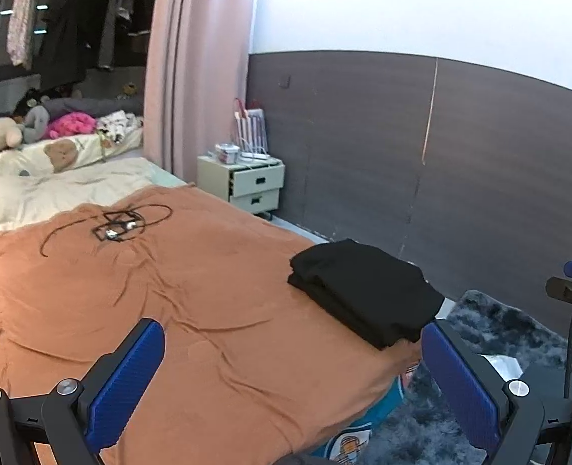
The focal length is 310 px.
| lens-to-point at [202, 165] distance (metres) | 1.90 |
| lens-to-point at [161, 240] distance (metres) | 0.78 |
| lens-to-point at [453, 122] distance (metres) | 1.21 |
